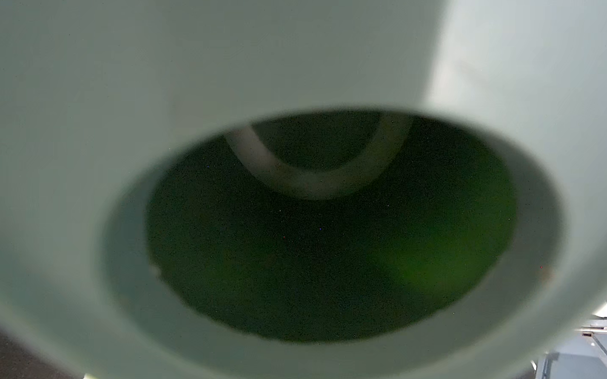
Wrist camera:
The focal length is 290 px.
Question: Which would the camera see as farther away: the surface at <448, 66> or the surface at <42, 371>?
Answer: surface at <42, 371>

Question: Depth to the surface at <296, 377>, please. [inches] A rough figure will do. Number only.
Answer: 2

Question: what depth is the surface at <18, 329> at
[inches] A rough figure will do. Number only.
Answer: 2

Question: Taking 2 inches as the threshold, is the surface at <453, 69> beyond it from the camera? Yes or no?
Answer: no

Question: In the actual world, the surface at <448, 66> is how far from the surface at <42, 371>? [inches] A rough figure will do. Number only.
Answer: 19

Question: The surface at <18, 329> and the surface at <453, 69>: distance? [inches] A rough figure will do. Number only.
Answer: 3

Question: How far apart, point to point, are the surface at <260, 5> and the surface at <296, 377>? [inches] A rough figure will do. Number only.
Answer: 2

